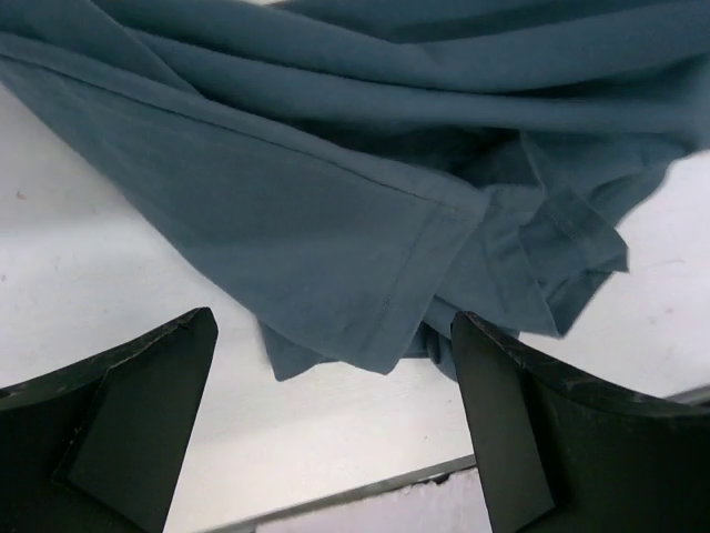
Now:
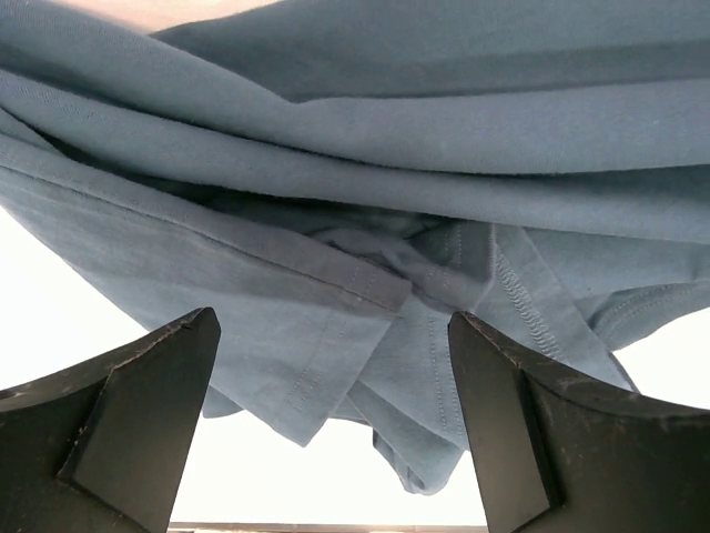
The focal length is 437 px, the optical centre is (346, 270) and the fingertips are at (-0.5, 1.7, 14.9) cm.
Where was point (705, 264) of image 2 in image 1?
[649, 153]
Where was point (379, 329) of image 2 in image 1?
[459, 240]
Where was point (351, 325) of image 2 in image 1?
[436, 240]
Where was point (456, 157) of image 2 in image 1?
[512, 78]
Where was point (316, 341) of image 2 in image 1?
[405, 260]
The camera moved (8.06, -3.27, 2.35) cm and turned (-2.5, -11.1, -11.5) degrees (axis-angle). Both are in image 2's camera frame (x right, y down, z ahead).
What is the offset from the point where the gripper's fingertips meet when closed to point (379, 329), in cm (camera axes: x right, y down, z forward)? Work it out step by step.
Match in image 1: (459, 240)
Lens distortion: small
Without the rotation = (459, 240) rotated by (2.5, 11.1, 11.5) degrees = (561, 252)
Parallax in x = 561 − 379 = 182 px
Pixels from centre = 561 − 346 = 215 px
Depth = (focal length × move right − pixels from centre × move ahead) / parallax = (437 × 8.06 − 215 × 2.35) / 182 = (3522.22 − 505.25) / 182 = 3016.97 / 182 = 16.6 cm
Right of the camera = (x − centre x) × depth / focal length = (379 − 346) × 16.6 / 437 = 1.3 cm
Down from the camera = (y − centre y) × depth / focal length = (329 − 270) × 16.6 / 437 = 2.2 cm
From the fingertips = (right, down, depth) − fingertips = (1.3, 2.2, 16.6) − (-0.5, 1.7, 14.9) = (1.8, 0.5, 1.7) cm
Is that point where the fingertips would close? maybe
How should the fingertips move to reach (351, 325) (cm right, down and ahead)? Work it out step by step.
Match in image 1: (436, 240)
Lens distortion: small
Without the rotation = (436, 240) rotated by (2.5, 11.1, 11.5) degrees = (536, 247)
Parallax in x = 536 − 351 = 185 px
Pixels from centre = 536 − 346 = 190 px
Depth = (focal length × move right − pixels from centre × move ahead) / parallax = (437 × 8.06 − 190 × 2.35) / 185 = (3522.22 − 446.5) / 185 = 3075.72 / 185 = 16.6 cm
Right of the camera = (x − centre x) × depth / focal length = (351 − 346) × 16.6 / 437 = 0.2 cm
Down from the camera = (y − centre y) × depth / focal length = (325 − 270) × 16.6 / 437 = 2.1 cm
From the fingertips = (right, down, depth) − fingertips = (0.2, 2.1, 16.6) − (-0.5, 1.7, 14.9) = (0.7, 0.4, 1.7) cm
Is that point where the fingertips would close? maybe
